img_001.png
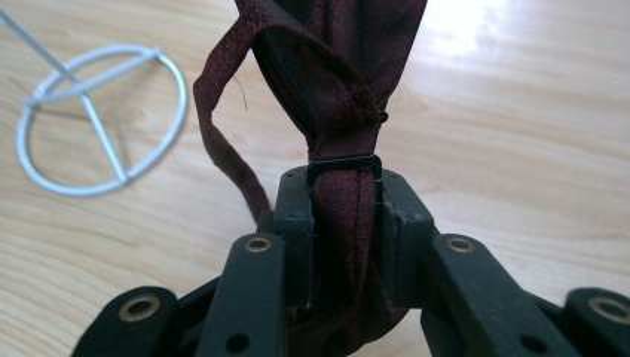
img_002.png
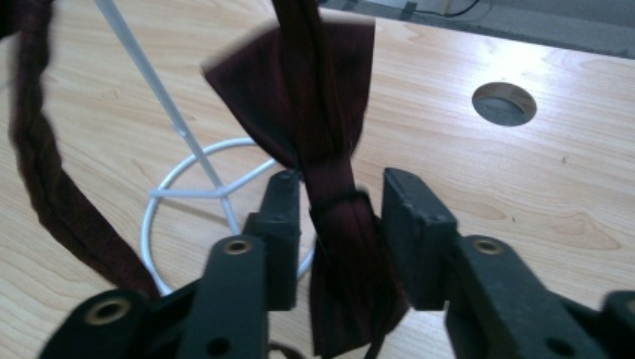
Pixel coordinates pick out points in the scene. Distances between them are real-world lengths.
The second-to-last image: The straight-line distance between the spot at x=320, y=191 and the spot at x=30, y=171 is 261 millimetres.
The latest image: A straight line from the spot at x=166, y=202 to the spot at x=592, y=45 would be 1477 millimetres long.
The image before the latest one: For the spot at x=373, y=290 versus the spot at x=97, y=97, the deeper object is the spot at x=97, y=97.
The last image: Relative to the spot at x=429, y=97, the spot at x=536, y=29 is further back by 921 millimetres.
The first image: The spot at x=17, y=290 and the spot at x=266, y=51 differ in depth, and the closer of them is the spot at x=266, y=51.
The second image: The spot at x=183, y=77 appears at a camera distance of 324 millimetres.
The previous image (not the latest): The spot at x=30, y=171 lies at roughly 239 millimetres from the camera.
